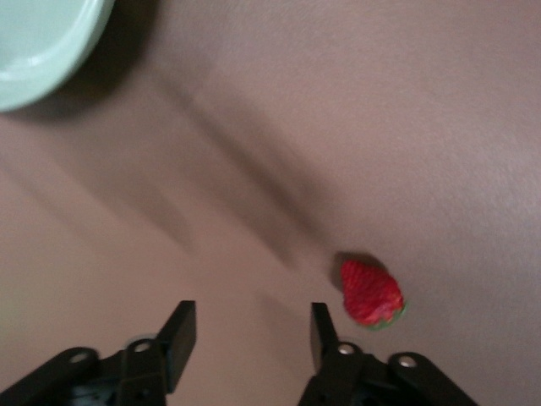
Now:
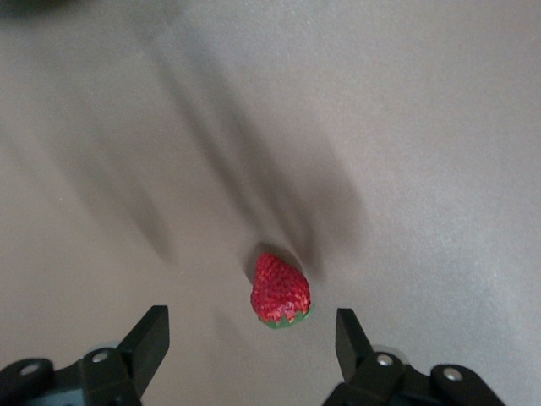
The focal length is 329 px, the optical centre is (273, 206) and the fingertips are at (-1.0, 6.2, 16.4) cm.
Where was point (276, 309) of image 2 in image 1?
[373, 312]
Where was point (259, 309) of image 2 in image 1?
[357, 316]
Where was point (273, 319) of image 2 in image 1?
[372, 322]
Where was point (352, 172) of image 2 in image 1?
[412, 164]
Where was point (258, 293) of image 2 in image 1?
[352, 300]
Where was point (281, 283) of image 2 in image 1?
[370, 288]
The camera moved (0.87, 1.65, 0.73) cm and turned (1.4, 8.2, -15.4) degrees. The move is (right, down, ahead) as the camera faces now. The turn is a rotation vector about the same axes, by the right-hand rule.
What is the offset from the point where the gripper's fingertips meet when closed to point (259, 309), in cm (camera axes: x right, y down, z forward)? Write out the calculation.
In image 1: (357, 316)
Lens distortion: small
Without the rotation = (357, 316) rotated by (-1.4, -8.2, 15.4) degrees = (277, 335)
Disparity in y = 335 - 309 = 26 px
Pixels from centre = 335 - 206 = 129 px
Depth = (focal length × move down - pixels from centre × move ahead) / disparity = (329 × 1.65 - 129 × 0.73) / 26 = (542.85 - 94.17) / 26 = 448.68 / 26 = 17.3 cm
Right of the camera = (x - centre x) × depth / focal length = (259 - 273) × 17.3 / 329 = -0.7 cm
Down from the camera = (y - centre y) × depth / focal length = (309 - 206) × 17.3 / 329 = 5.4 cm
From the fingertips = (right, down, depth) - fingertips = (-0.7, 5.4, 17.3) - (-1.0, 6.2, 16.4) = (0.3, -0.8, 0.9) cm
Between the fingers? maybe
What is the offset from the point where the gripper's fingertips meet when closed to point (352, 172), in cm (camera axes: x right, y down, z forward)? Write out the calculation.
In image 1: (412, 164)
Lens distortion: small
Without the rotation = (412, 164) rotated by (-1.4, -8.2, 15.4) degrees = (364, 204)
Disparity in y = 204 - 172 = 32 px
Pixels from centre = 204 - 206 = -2 px
Depth = (focal length × move down - pixels from centre × move ahead) / disparity = (329 × 1.65 - (-2) × 0.73) / 32 = (542.85 - (-1.46)) / 32 = 544.31 / 32 = 17.0 cm
Right of the camera = (x - centre x) × depth / focal length = (352 - 273) × 17.0 / 329 = 4.1 cm
Down from the camera = (y - centre y) × depth / focal length = (172 - 206) × 17.0 / 329 = -1.8 cm
From the fingertips = (right, down, depth) - fingertips = (4.1, -1.8, 17.0) - (-1.0, 6.2, 16.4) = (5.1, -8.0, 0.6) cm
Between the fingers? no
